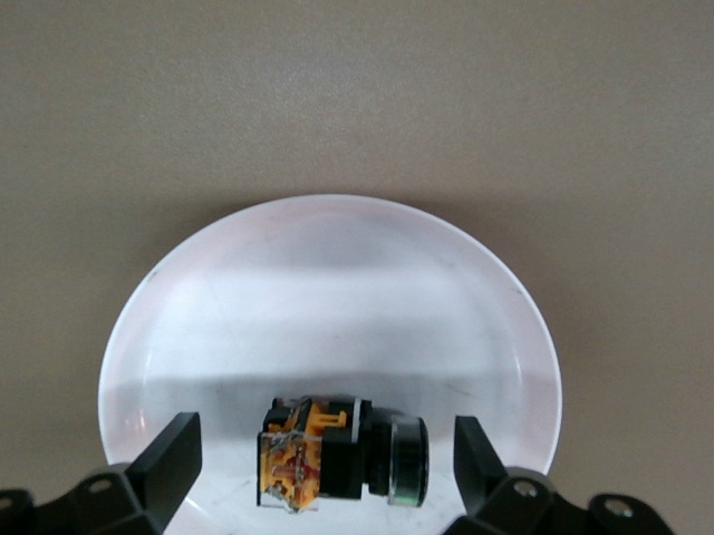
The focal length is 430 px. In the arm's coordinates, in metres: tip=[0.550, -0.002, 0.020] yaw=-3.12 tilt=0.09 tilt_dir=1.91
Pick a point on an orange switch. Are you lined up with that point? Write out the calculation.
Orange switch: at (340, 451)
Going straight down, the gripper lands at: (332, 402)
Error right in the picture ≈ 0.004 m
Error up in the picture ≈ -0.011 m
Picture right, in the arm's axes = (cos(yaw), sin(yaw)) = (cos(-3.12), sin(-3.12)) = (-1.000, -0.022)
Picture up, in the arm's axes = (-sin(yaw), cos(yaw)) = (0.022, -1.000)
Move = error right * picture right + error up * picture up = 0.004 * (-1.000, -0.022) + (-0.011) * (0.022, -1.000) = (-0.004, 0.011) m
Goal = tip + move = (0.550, -0.002) + (-0.004, 0.011) = (0.546, 0.009) m
Length of the move = sqrt((-0.004)^2 + 0.011^2) = 0.012 m
Lined up (within 0.02 m)? 0.012 < 0.02, so yes
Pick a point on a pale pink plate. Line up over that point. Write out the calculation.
Pale pink plate: at (336, 289)
Going straight down, the gripper lands at: (332, 402)
Error right in the picture ≈ 0.003 m
Error up in the picture ≈ 0.047 m
Picture right, in the arm's axes = (cos(yaw), sin(yaw)) = (cos(-3.12), sin(-3.12)) = (-1.000, -0.022)
Picture up, in the arm's axes = (-sin(yaw), cos(yaw)) = (0.022, -1.000)
Move = error right * picture right + error up * picture up = 0.003 * (-1.000, -0.022) + 0.047 * (0.022, -1.000) = (-0.002, -0.047) m
Goal = tip + move = (0.550, -0.002) + (-0.002, -0.047) = (0.548, -0.049) m
Length of the move = sqrt((-0.002)^2 + (-0.047)^2) = 0.047 m
Lined up before the move (within 0.02 m)? 0.047 >= 0.02, so no
